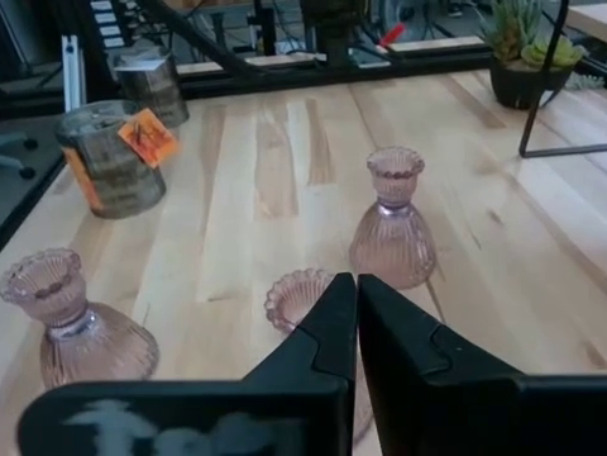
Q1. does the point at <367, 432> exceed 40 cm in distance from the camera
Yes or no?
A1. no

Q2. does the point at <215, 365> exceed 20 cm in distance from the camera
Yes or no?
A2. yes

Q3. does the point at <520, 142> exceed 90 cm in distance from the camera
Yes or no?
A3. no

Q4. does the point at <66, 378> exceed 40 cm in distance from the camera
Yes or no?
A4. no

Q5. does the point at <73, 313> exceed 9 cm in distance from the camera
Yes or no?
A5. yes

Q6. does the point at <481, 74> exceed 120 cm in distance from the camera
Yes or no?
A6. no

